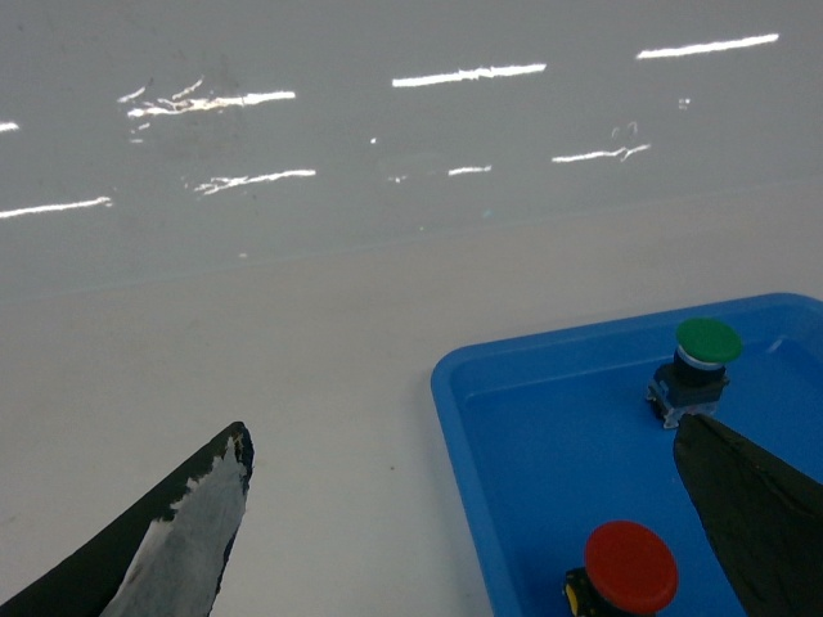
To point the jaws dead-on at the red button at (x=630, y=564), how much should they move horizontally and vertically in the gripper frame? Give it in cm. Right: 8 centimetres, down: 13 centimetres
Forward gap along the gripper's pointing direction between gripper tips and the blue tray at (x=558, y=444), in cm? 19 centimetres
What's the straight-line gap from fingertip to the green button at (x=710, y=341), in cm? 28 centimetres
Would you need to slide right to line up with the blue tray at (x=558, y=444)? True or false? True
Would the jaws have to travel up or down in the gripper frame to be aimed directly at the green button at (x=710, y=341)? Down
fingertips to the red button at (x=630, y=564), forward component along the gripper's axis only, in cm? 6 centimetres
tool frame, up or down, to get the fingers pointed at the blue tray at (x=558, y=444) Down
